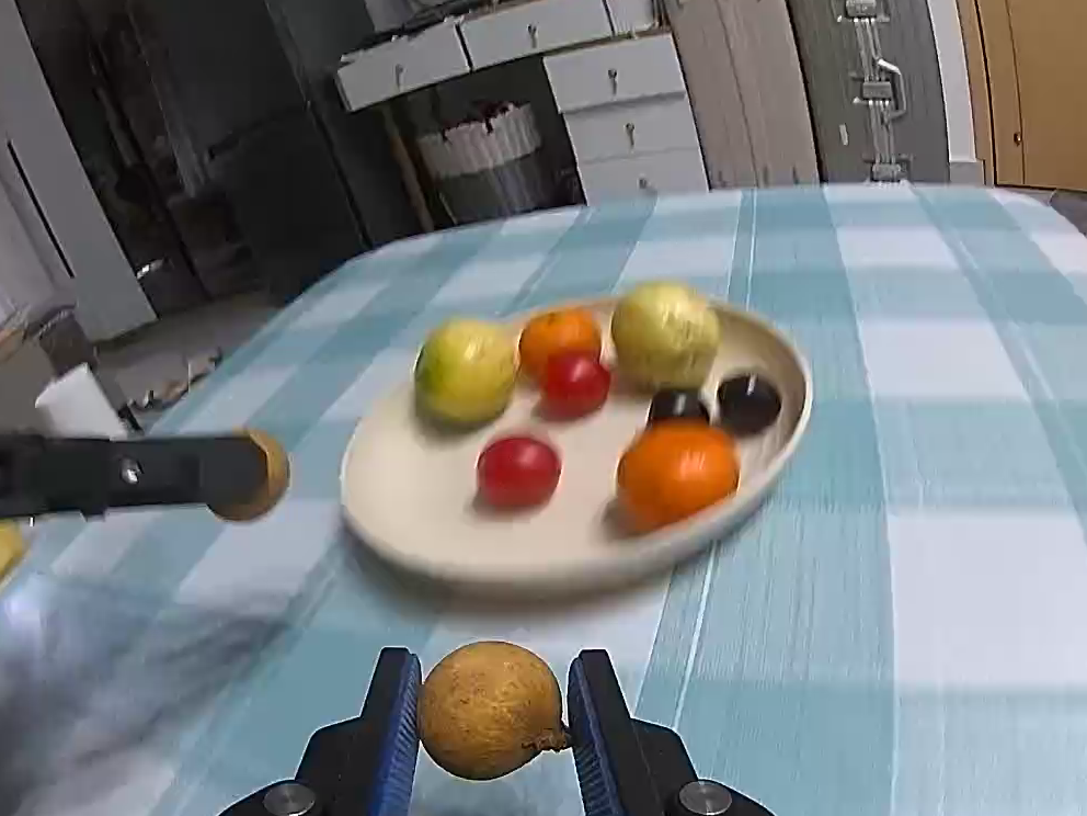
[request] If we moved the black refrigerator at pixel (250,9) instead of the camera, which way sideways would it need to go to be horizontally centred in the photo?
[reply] right
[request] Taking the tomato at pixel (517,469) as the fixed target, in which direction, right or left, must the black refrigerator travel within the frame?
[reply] right
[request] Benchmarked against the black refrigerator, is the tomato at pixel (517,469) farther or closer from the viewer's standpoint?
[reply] closer
